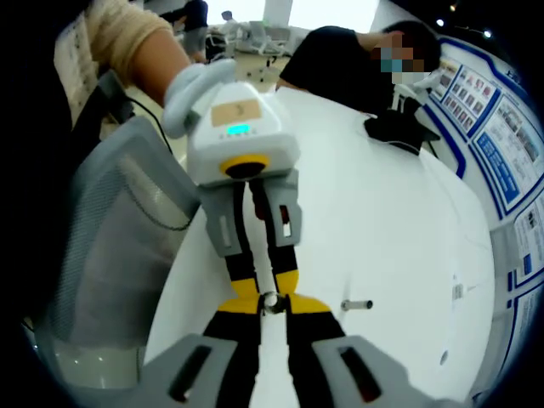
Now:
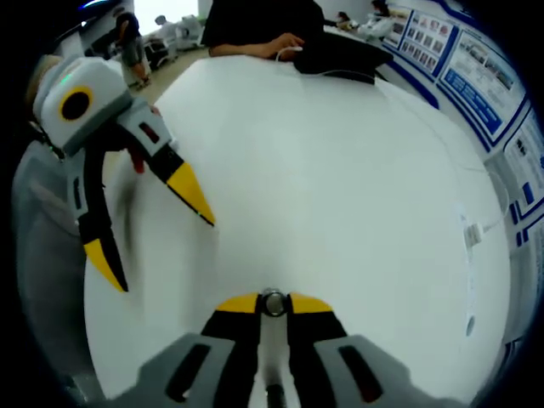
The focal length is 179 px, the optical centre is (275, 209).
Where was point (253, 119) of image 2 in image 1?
[338, 177]
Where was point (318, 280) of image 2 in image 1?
[363, 297]
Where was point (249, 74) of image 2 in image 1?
[331, 124]
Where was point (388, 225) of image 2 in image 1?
[405, 273]
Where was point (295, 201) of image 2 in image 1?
[360, 247]
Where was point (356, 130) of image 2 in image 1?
[400, 202]
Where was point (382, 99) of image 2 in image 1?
[421, 170]
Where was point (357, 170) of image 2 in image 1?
[395, 233]
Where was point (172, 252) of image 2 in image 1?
hidden
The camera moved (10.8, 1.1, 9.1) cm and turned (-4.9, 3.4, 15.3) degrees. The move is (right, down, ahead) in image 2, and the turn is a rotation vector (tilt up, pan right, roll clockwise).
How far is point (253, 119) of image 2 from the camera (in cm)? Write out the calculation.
Match in image 1: (338, 177)
Lens distortion: too large to triangulate
Depth by eye ≈ 22.9 cm
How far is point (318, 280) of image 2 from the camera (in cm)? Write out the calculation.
Match in image 1: (363, 297)
Lens distortion: too large to triangulate
Depth by eye ≈ 14.8 cm
